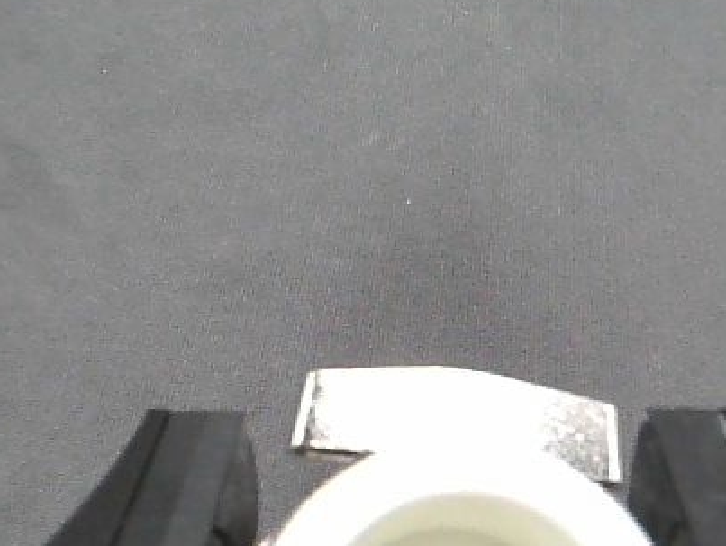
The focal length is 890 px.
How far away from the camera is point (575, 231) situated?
529 millimetres

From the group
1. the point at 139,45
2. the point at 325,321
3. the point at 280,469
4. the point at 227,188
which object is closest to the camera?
the point at 280,469

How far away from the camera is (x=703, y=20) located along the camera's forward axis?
0.63 metres

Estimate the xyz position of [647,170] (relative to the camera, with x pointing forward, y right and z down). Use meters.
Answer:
(0.556, 0.182, -0.066)

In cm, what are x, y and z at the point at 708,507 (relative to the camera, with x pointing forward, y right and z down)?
(9.2, 3.6, 2.4)

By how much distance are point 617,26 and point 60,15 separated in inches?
15.13

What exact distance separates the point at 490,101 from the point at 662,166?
0.12 metres

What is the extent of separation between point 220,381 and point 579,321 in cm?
19.8

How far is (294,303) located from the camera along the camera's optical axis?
0.50 metres

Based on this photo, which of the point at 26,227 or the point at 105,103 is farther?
the point at 105,103

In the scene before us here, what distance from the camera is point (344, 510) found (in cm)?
9.6

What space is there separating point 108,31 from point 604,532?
0.58 meters

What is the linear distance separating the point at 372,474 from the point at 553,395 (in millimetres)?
50

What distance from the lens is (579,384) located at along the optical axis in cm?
47.4

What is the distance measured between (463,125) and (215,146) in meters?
0.16

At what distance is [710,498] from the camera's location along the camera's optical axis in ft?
0.30

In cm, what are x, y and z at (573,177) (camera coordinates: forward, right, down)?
(55.1, 13.3, -6.0)

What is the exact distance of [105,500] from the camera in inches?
3.87

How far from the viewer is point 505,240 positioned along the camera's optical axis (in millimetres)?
524

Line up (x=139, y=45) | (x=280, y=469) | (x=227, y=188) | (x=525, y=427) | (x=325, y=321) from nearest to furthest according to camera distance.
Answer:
(x=525, y=427), (x=280, y=469), (x=325, y=321), (x=227, y=188), (x=139, y=45)

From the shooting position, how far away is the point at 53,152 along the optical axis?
55.1 cm

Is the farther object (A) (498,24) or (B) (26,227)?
(A) (498,24)
